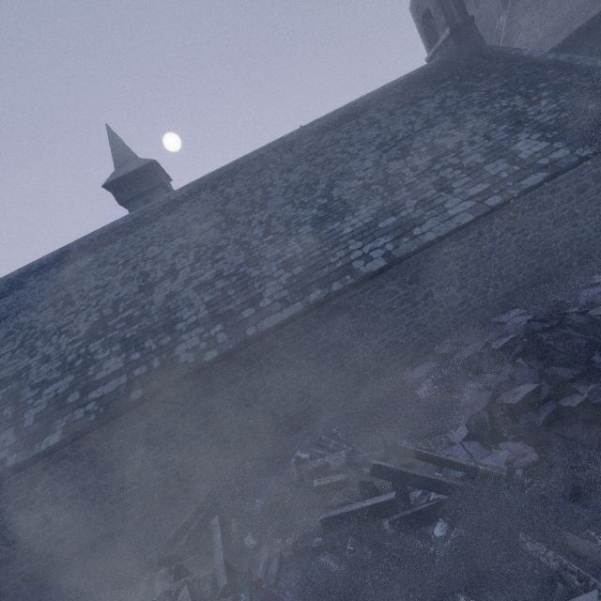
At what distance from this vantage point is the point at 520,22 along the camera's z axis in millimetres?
17062

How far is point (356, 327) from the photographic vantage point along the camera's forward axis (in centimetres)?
801

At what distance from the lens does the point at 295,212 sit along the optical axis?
10.0m

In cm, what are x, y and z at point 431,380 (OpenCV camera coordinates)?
(307, 188, 704)

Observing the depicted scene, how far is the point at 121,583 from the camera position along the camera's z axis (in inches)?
224

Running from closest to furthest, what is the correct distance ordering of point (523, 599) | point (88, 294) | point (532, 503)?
point (523, 599) → point (532, 503) → point (88, 294)

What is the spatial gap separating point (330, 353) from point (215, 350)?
296 cm

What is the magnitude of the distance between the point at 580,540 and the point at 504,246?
720 cm

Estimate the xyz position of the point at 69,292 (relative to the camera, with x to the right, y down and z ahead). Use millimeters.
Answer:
(-8504, -293, 11039)

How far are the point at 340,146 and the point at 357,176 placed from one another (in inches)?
92.9

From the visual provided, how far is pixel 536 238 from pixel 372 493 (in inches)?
323

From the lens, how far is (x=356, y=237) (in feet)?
28.3

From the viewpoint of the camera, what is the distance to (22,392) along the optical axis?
852 cm

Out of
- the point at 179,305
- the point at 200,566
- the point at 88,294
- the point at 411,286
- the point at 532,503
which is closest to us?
the point at 532,503

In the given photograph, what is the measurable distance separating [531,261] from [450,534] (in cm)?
779

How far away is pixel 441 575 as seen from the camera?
3311 mm

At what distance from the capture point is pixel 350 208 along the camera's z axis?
31.0 feet

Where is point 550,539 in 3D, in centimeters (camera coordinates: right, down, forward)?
(254, 242, 305)

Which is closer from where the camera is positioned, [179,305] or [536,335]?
[536,335]

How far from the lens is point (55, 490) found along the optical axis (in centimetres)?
740

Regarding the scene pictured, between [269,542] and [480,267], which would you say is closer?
[269,542]

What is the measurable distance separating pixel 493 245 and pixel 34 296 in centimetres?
1601
